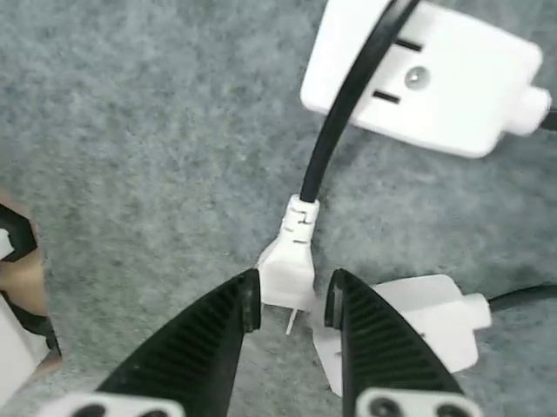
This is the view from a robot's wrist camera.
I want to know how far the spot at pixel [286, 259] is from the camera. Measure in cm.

12.6cm

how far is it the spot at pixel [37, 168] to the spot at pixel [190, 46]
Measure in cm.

7.4cm

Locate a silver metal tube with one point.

not found

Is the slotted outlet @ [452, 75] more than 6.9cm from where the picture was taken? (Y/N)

Y

